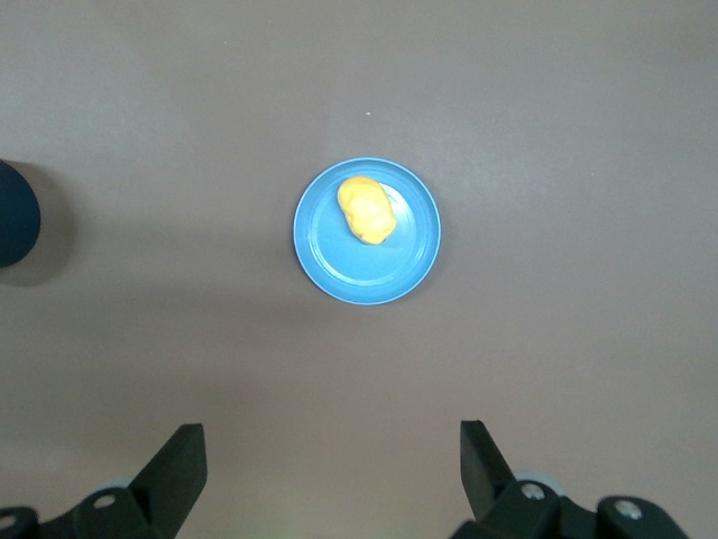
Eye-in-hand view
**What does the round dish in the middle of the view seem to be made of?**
It seems to be made of smooth, shiny plastic.

**How wide is the plate @ (380, 271) from the gripper's point of view? No need to be exact. Write numbers in words.**
Eight inches

**length the potato @ (367, 209) please
No need to be exact. Write numbers in words.**
Four inches

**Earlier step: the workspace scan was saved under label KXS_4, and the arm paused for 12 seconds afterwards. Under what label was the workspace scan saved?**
The workspace scan was saved under label KXS_4.

**Tell me if the potato @ (367, 209) would slide into a 4 inches opening without touching the sides. (yes/no)**
Yes

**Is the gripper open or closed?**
The gripper is open, with a wide gap between its two fingers.

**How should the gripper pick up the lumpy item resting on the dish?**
It should close gently around the item's sides and lift it straight up, without pressing down on the dish.

